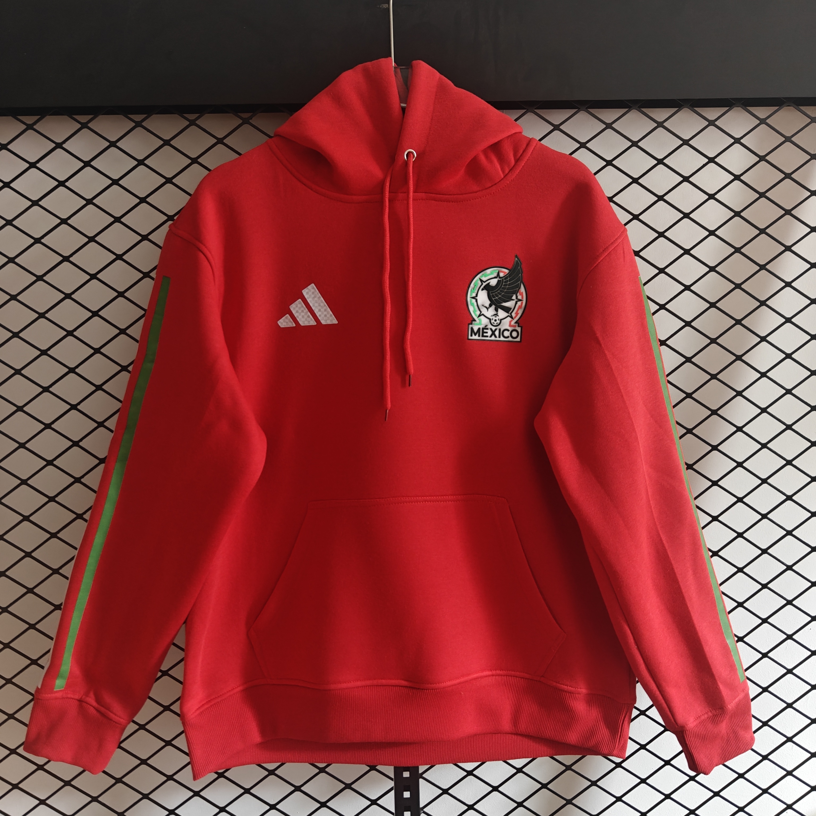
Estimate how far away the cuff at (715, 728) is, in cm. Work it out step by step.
Edge pixels: (685, 755), (751, 717)
True span ≈ 8.6 cm
Span in the image = √((751 - 685)² + (755 - 717)²) = 76 px
Focal length ≈ 720 px
Depth = focal length × true span / span in the image = 720 × 8.6 / 76 = 81.5 cm
